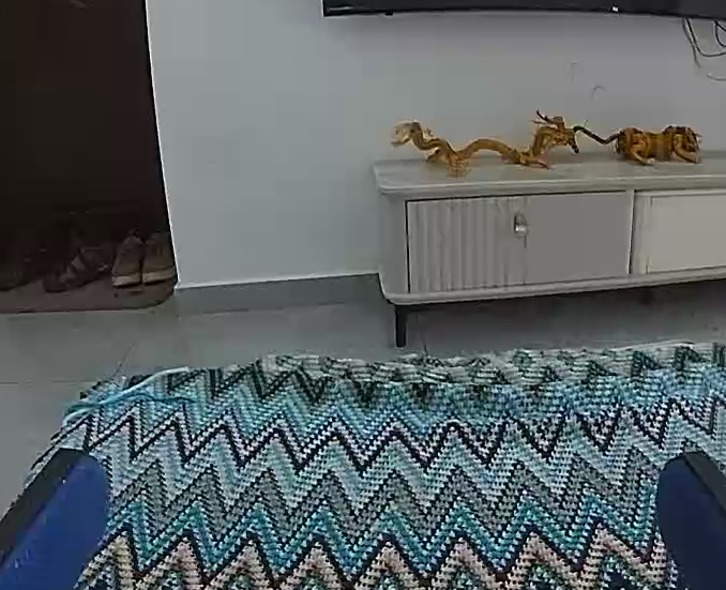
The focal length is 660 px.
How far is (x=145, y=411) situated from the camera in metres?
0.521

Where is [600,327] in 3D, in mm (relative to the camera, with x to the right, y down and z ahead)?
(625, 89, 1667)

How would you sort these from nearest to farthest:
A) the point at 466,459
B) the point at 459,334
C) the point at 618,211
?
the point at 466,459, the point at 618,211, the point at 459,334

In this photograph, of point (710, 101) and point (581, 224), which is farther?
point (710, 101)

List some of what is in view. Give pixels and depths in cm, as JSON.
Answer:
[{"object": "dark door", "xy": [61, 26], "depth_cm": 214.6}]

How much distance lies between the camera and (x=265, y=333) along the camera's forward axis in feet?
5.847

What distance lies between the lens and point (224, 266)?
74.25 inches

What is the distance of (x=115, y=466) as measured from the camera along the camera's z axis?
0.450m

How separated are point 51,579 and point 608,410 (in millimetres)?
464

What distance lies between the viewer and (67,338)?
5.980ft

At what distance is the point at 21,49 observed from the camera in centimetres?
217.4

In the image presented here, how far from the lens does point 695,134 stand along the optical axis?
1.656 meters

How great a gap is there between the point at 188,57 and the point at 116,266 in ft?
2.841

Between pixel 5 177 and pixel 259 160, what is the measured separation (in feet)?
4.276

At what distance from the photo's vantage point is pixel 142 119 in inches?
89.49

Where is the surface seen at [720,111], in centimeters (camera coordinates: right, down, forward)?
(108.4, -54.9, 174.0)

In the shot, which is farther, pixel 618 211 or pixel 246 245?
pixel 246 245

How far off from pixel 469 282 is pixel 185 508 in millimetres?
1258
